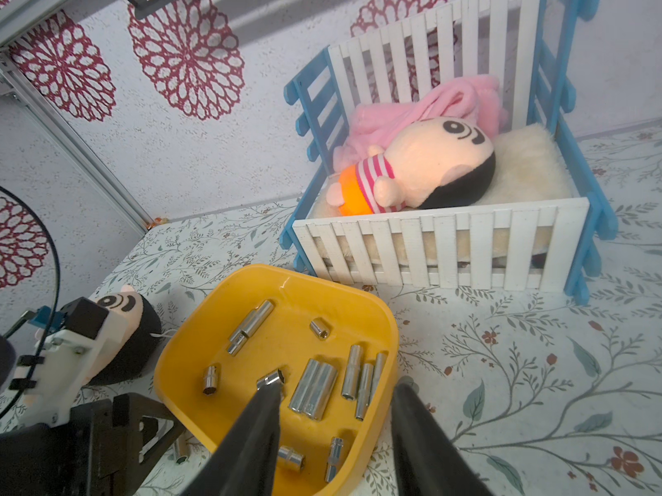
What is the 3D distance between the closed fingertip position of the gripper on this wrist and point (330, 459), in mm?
192

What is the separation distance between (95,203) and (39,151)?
0.457 ft

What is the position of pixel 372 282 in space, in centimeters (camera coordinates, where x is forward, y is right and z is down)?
(35.5, 5.3, 4.1)

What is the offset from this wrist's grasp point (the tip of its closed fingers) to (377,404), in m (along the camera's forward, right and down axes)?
(0.106, 0.032, 0.057)

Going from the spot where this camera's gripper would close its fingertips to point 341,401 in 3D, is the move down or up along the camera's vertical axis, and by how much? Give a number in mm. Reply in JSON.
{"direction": "down", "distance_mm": 92}

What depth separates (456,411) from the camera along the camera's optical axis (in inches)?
9.36

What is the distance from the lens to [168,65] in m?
0.522

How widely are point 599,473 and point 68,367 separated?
1.331 ft

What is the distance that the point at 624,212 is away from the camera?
0.309 m

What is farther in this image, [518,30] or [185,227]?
[185,227]

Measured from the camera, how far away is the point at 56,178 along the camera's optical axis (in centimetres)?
63.5

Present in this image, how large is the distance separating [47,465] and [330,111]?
1.540 ft

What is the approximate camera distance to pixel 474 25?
355 mm

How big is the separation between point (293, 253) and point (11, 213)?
60.1 centimetres

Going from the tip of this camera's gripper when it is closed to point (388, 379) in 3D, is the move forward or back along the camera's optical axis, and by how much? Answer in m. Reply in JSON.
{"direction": "forward", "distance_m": 0.123}

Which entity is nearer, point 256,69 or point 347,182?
point 347,182

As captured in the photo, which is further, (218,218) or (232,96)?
(218,218)

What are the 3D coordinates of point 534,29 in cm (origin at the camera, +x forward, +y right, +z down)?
(34.0, 25.5, -25.6)

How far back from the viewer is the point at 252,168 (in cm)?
62.6

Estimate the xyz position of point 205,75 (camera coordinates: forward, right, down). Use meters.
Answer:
(0.521, -0.238, -0.305)

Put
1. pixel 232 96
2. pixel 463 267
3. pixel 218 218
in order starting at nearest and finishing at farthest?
pixel 463 267 < pixel 232 96 < pixel 218 218

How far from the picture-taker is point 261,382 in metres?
0.316

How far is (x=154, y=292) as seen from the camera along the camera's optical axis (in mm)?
527

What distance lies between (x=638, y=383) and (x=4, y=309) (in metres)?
0.934

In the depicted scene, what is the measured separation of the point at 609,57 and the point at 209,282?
69.9 cm

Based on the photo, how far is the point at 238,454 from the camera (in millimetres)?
66

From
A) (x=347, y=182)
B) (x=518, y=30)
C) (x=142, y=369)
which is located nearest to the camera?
(x=347, y=182)
